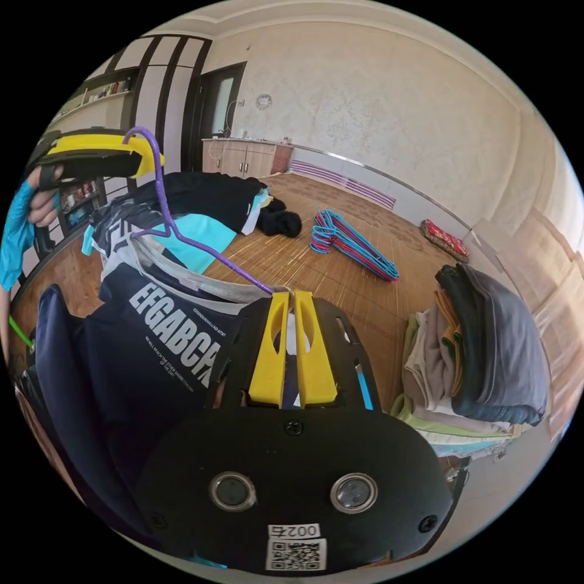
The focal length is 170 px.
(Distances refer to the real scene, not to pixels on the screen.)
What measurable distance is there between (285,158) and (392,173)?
4.873ft

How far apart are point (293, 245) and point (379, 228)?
93.8 cm

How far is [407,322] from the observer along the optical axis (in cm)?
52.7

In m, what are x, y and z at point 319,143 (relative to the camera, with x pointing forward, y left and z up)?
(1.802, -0.352, 2.085)

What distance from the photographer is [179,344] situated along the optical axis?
28.9cm

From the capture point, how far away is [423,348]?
1.180ft

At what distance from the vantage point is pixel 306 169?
209.1 cm

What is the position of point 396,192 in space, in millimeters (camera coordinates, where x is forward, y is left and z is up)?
(1801, -1379, 1354)

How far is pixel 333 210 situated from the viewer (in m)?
1.189

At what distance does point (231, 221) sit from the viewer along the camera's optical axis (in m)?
0.572

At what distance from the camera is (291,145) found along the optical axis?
1915 millimetres

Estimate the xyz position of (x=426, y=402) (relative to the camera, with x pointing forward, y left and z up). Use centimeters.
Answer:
(25.2, -28.5, -23.4)

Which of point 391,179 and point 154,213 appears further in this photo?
point 391,179

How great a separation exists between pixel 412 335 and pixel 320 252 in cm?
46.2

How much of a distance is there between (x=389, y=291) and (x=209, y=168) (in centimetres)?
309.9

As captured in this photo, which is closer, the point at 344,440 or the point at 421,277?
the point at 344,440

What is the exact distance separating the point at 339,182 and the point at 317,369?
2.580 meters

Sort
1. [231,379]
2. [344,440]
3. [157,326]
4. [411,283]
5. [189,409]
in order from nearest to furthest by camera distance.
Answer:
1. [344,440]
2. [231,379]
3. [189,409]
4. [157,326]
5. [411,283]

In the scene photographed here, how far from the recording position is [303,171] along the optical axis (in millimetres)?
2125

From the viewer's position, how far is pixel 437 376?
0.264 m

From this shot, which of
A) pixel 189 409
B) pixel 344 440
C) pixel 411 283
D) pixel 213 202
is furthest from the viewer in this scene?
pixel 411 283

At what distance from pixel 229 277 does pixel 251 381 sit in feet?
1.406

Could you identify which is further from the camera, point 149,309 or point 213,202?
point 213,202
